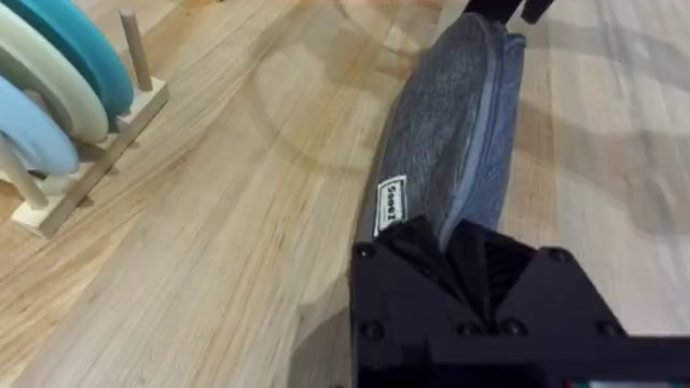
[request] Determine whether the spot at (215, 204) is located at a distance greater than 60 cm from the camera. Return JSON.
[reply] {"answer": false}
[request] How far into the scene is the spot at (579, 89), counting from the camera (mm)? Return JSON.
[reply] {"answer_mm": 432}
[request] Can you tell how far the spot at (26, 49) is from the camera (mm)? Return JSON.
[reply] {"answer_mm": 161}
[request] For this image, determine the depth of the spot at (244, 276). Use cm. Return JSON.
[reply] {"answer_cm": 22.9}
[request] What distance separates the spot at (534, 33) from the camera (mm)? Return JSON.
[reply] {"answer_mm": 478}
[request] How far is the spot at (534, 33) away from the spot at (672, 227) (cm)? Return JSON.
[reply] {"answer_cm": 26.9}
